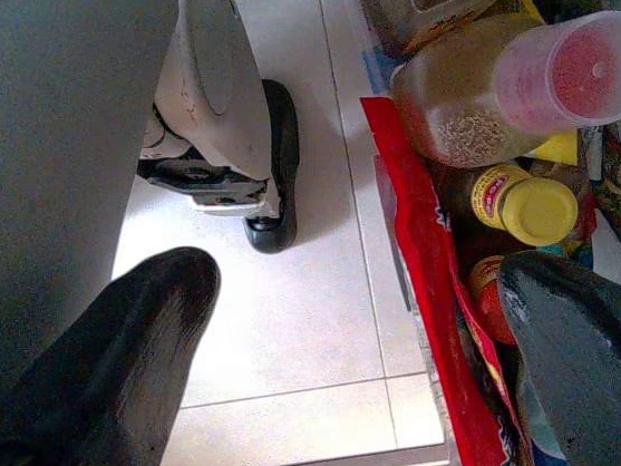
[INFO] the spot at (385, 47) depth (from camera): 25.1 cm.
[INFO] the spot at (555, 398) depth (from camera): 8.3 cm.
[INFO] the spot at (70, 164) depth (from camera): 9.4 cm.
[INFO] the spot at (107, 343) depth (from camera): 6.4 cm.
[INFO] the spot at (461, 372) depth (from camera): 22.3 cm.
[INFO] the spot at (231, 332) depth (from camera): 65.1 cm.
